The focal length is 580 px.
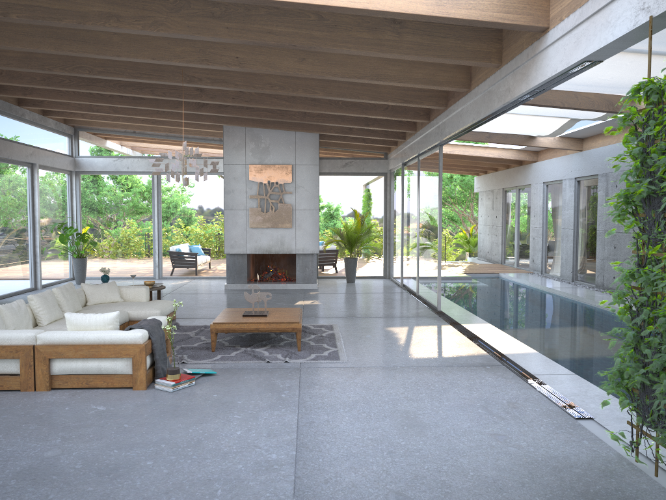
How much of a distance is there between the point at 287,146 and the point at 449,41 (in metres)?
6.76

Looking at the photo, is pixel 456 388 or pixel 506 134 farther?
pixel 506 134

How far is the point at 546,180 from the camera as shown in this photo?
1523 centimetres

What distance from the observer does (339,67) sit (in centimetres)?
705

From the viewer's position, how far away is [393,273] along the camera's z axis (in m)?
14.1

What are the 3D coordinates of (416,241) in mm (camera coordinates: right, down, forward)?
(1670, -175, 11526)

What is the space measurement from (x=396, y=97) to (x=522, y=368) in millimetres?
4267

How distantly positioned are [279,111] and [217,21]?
4716 mm

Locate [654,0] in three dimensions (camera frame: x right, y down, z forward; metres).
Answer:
(1.88, -1.46, 3.38)

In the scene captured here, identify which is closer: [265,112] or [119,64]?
[119,64]

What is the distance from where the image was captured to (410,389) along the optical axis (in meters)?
5.24

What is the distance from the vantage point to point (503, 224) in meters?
18.7

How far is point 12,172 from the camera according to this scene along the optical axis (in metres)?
11.5

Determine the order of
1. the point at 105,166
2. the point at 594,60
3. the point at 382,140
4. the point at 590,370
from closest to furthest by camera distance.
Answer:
the point at 594,60 < the point at 590,370 < the point at 382,140 < the point at 105,166

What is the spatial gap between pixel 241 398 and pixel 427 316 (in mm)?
4738

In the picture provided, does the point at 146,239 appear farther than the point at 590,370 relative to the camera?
Yes

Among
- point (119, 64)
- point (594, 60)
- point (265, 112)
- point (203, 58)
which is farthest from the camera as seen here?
point (265, 112)

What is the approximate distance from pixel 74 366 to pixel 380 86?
18.0 feet

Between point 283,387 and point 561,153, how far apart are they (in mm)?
11742

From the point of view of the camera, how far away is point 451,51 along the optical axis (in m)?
5.93

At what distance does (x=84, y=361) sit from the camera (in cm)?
519

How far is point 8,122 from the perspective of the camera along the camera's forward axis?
36.9 ft

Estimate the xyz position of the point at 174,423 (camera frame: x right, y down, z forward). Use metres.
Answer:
(-1.20, 1.31, 4.37)
